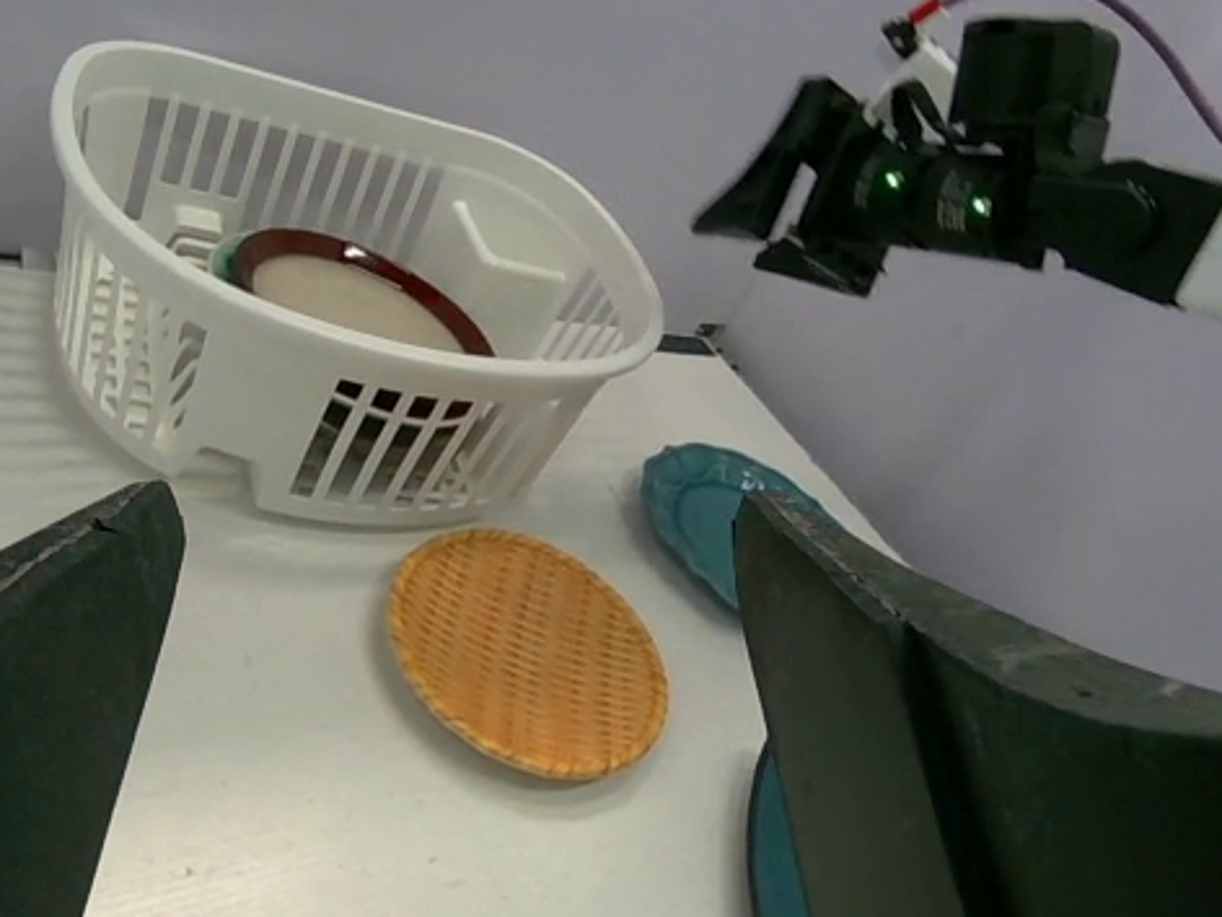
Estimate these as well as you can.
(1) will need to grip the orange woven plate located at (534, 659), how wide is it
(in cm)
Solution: Best guess: 17.5 cm.
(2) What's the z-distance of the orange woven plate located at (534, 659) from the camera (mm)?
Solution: Approximately 606 mm.
